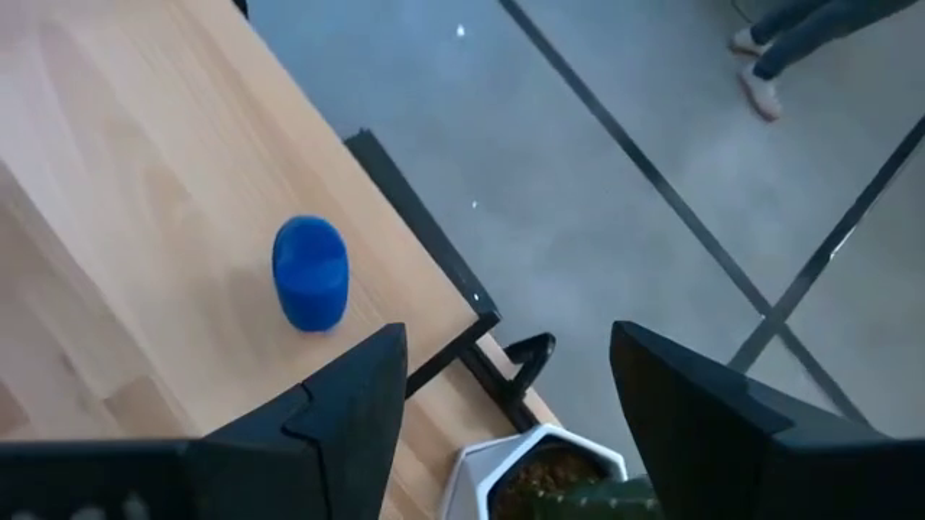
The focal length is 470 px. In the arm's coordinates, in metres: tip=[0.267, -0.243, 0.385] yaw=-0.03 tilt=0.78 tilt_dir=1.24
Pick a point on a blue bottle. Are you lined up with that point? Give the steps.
Blue bottle: pixel (310, 250)
Spot straight below the gripper: (388, 409)
Error right in the picture: about -0.060 m
Error up in the picture: about 0.076 m
Picture right, in the arm's axes = (cos(yaw), sin(yaw)) = (cos(-0.03), sin(-0.03)) = (1.000, -0.030)
Picture up, in the arm's axes = (-sin(yaw), cos(yaw)) = (0.030, 1.000)
Move = error right * picture right + error up * picture up = -0.060 * (1.000, -0.030) + 0.076 * (0.030, 1.000) = (-0.058, 0.078) m
Goal = tip + move = (0.267, -0.243) + (-0.058, 0.078) = (0.209, -0.165) m
Length of the move = sqrt((-0.058)^2 + 0.078^2) = 0.097 m
Lined up (within 0.02 m)? 0.097 >= 0.02, so no
